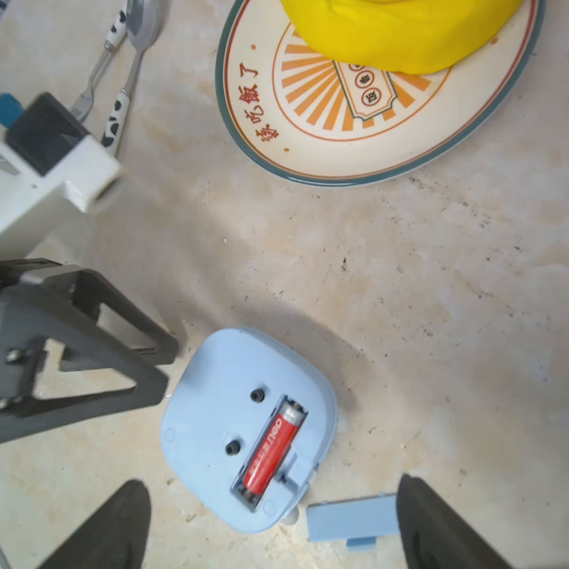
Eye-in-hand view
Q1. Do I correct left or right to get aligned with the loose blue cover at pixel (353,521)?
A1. Right.

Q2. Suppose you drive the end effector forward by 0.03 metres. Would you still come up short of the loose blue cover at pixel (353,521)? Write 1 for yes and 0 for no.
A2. 1

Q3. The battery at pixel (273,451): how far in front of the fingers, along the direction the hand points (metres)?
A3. 0.054 metres.

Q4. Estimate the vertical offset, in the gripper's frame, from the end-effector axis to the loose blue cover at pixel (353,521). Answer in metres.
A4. 0.099 metres down.

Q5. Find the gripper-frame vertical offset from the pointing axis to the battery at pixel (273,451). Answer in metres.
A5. 0.052 metres down.

